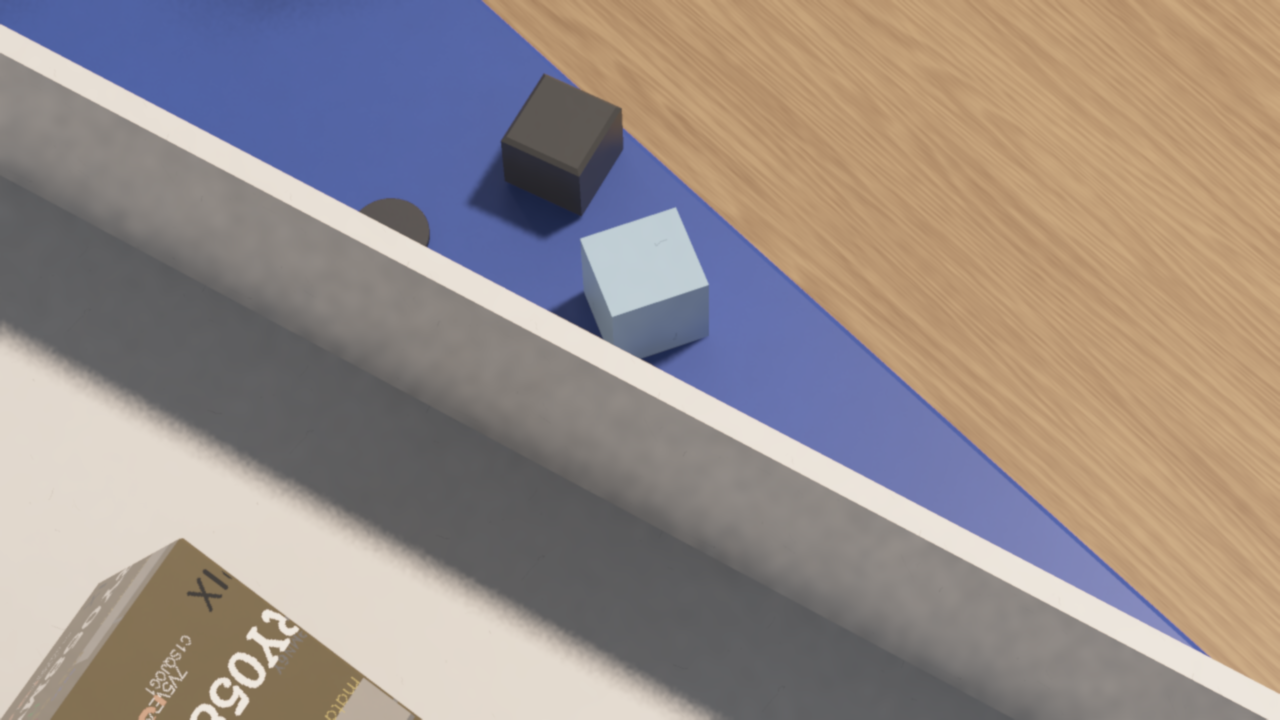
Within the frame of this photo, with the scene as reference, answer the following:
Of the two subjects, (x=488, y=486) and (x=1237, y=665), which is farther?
(x=1237, y=665)

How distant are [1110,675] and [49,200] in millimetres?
304

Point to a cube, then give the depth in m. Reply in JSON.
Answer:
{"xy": [562, 144], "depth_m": 0.898}

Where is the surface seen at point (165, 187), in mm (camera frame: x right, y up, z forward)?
(-115, 42, 862)

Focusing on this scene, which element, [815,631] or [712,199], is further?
[712,199]

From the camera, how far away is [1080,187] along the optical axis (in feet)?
6.548

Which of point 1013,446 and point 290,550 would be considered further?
point 1013,446

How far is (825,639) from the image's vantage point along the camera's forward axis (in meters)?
0.854

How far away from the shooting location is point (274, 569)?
86.5cm

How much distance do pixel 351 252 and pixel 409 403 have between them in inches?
2.56

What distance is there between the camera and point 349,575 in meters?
0.864

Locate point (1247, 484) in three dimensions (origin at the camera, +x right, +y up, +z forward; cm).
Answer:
(32.6, -6.7, 191.0)

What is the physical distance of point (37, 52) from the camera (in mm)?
849

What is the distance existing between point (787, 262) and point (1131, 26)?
25.2 cm

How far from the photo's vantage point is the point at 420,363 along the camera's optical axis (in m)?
0.865

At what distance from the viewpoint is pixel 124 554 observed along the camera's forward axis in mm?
868

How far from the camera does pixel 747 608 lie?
2.815ft

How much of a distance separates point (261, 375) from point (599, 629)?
11.0 centimetres
